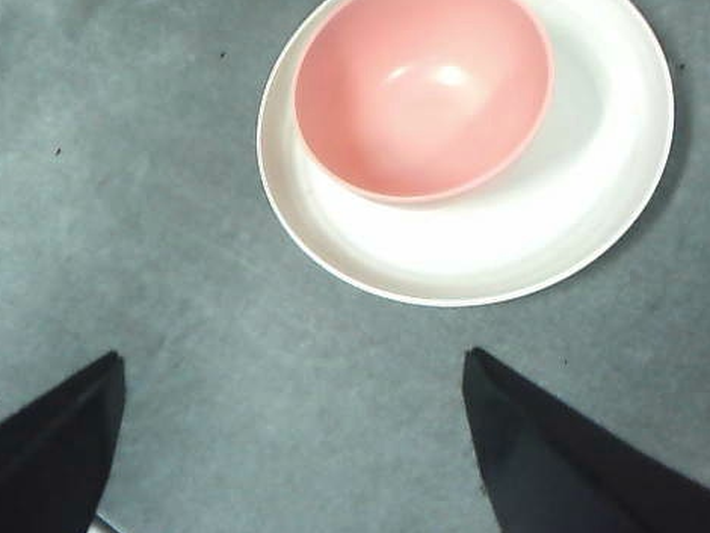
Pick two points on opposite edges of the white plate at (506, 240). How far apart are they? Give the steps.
Actual size ≈ 20.3 cm
Edges: (257, 147), (671, 101)
Size in the image = √((671 − 257)² + (147 − 101)²) = 417 px
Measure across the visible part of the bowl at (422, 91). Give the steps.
Actual size ≈ 11.9 cm
Edges: (295, 86), (550, 86)
Size in the image = 550 − 295 = 255 px
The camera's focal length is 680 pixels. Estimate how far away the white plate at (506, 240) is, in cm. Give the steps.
Distance from the camera = focal length × actual size / size in the image = 680 × 20.3 / 417 = 33.1 cm
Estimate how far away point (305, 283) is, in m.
0.358
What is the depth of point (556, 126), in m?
0.348
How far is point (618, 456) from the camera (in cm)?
8.4
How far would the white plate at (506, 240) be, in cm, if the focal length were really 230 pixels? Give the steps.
Distance from the camera = focal length × actual size / size in the image = 230 × 20.3 / 417 = 11.2 cm
